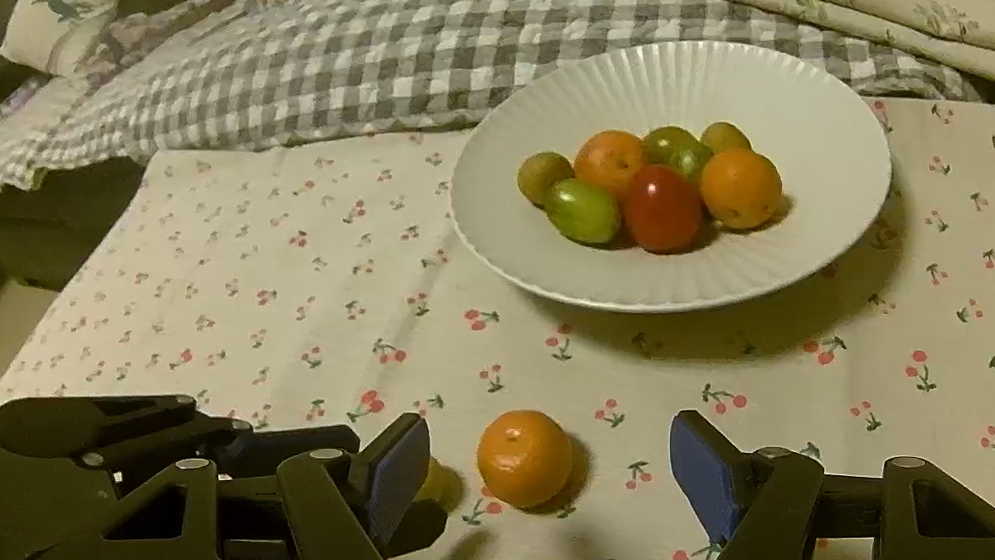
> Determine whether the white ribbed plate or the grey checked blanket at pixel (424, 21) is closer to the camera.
The white ribbed plate is closest.
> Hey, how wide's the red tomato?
Maybe 3.5 cm.
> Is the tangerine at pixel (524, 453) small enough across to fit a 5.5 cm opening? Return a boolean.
true
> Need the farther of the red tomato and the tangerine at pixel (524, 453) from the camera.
My answer is the red tomato.
